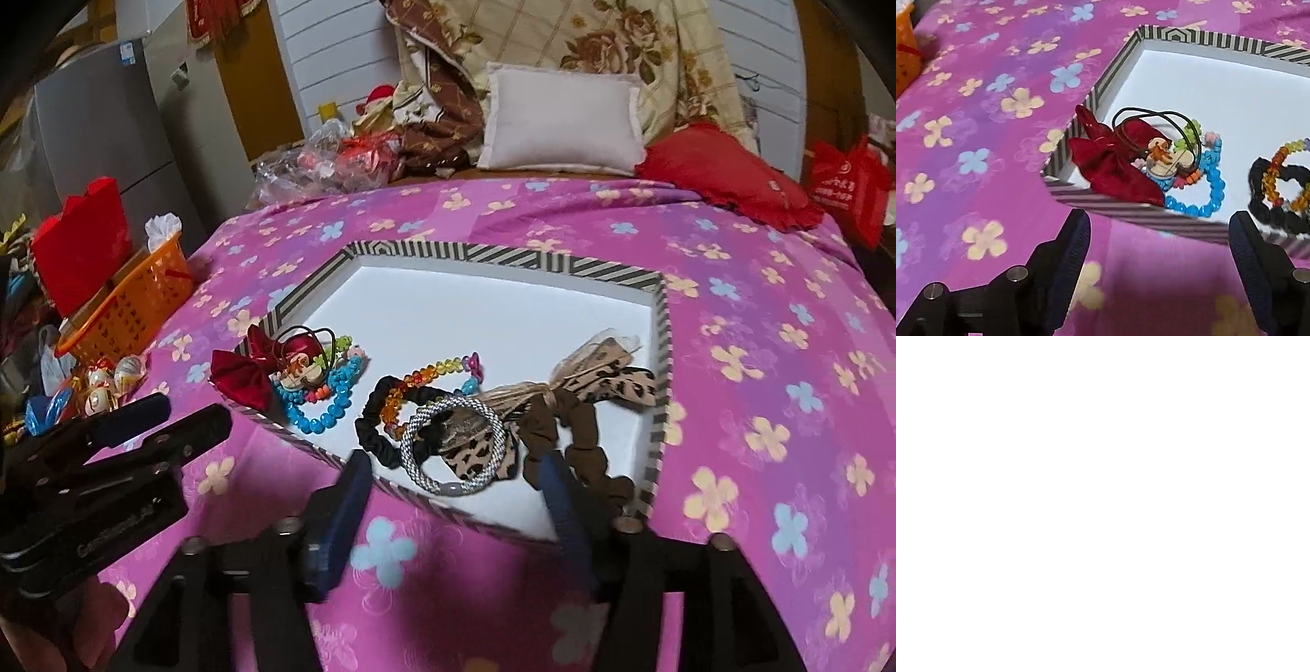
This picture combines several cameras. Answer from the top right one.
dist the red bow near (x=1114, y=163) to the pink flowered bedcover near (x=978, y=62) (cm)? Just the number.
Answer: 33.4
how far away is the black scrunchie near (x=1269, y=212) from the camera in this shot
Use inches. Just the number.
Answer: 7.3
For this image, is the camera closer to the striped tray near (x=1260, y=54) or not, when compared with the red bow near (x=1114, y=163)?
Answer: no
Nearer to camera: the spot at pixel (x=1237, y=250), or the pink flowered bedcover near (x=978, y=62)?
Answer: spot at pixel (x=1237, y=250)
